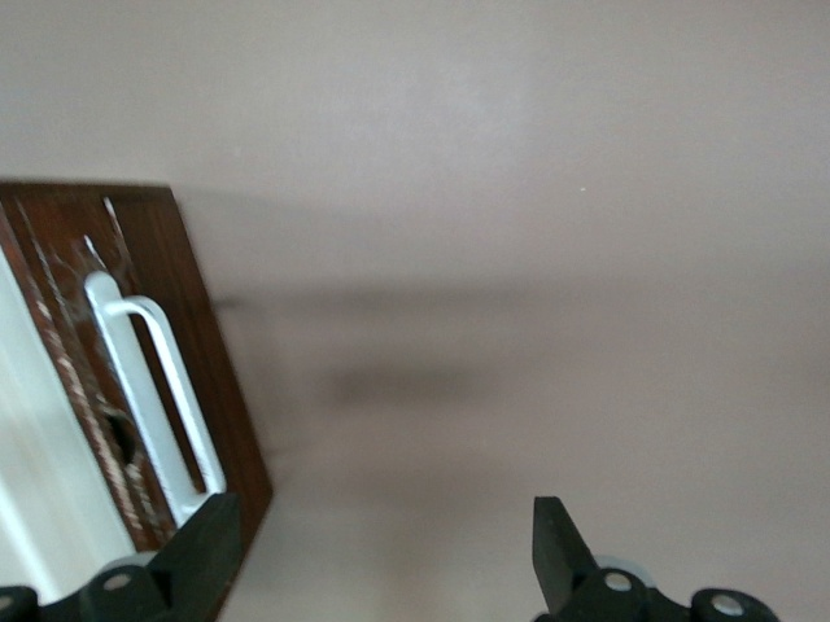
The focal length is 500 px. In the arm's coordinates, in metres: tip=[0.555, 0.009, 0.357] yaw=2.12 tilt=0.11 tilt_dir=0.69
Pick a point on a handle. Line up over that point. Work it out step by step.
Handle: at (145, 389)
Where the gripper would land: (398, 274)
Error right in the image ~ -0.184 m
Error up in the image ~ -0.052 m
Image right, in the arm's axes = (cos(yaw), sin(yaw)) = (cos(2.12), sin(2.12)) = (-0.522, 0.853)
Image up, in the arm's axes = (-sin(yaw), cos(yaw)) = (-0.853, -0.522)
Move = error right * image right + error up * image up = -0.184 * (-0.522, 0.853) + (-0.052) * (-0.853, -0.522) = (0.140, -0.130) m
Target = tip + move = (0.555, 0.009) + (0.140, -0.130) = (0.695, -0.121) m
Length of the move = sqrt(0.140**2 + (-0.130)**2) = 0.191 m
Lined up already (within 0.02 m)? 0.191 >= 0.02, so no
